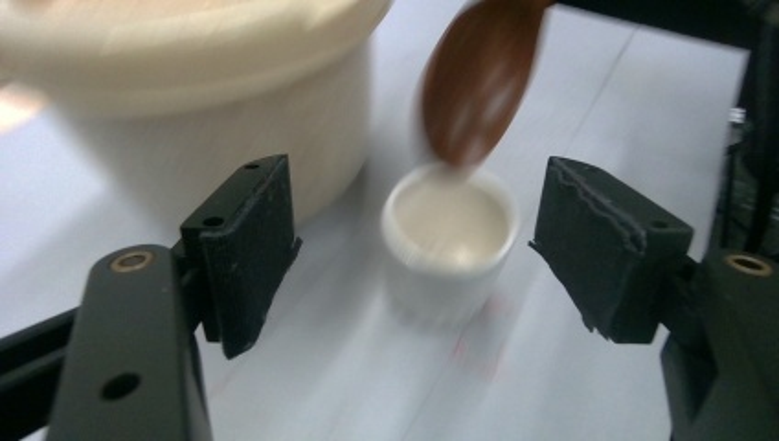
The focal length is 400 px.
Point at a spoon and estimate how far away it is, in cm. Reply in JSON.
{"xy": [480, 67], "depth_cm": 18.0}
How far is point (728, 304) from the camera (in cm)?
6.2
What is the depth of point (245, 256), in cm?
8.3
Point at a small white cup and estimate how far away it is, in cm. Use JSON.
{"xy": [451, 217], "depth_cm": 20.9}
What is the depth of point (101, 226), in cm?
26.9
